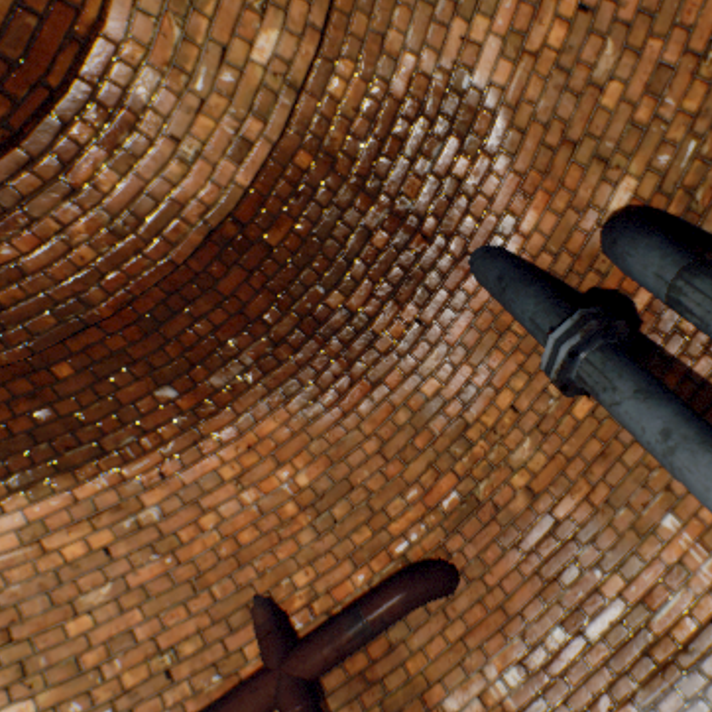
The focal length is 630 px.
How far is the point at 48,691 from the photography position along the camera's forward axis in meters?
3.70

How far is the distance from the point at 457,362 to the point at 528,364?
42 cm

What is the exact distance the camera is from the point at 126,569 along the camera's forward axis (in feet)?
12.6

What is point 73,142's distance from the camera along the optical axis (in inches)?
112

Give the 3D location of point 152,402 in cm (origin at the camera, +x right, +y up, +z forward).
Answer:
(-108, -24, 376)

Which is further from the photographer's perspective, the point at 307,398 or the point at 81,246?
the point at 307,398

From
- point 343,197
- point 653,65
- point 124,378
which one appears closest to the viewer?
point 653,65

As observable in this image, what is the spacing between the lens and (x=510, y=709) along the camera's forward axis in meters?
3.27

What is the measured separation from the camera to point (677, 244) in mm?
2559

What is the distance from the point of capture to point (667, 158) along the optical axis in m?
2.92

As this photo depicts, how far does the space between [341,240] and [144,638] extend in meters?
2.44

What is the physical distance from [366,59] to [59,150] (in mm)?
1433

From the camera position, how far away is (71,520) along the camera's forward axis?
3.79 metres

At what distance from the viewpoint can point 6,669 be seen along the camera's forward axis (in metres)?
3.70

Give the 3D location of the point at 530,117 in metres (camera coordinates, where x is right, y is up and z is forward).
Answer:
(0.92, 1.26, 3.14)

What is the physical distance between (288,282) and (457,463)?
144 centimetres

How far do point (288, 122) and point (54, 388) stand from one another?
1.84 meters

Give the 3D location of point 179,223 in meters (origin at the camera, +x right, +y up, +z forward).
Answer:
(-0.82, 0.66, 3.23)

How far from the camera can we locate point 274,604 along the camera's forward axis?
12.5 feet

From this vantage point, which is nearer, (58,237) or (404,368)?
(58,237)

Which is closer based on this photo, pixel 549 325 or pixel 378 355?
pixel 549 325

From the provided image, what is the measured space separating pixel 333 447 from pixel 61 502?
4.77ft

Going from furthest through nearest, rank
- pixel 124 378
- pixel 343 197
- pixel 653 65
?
pixel 124 378
pixel 343 197
pixel 653 65
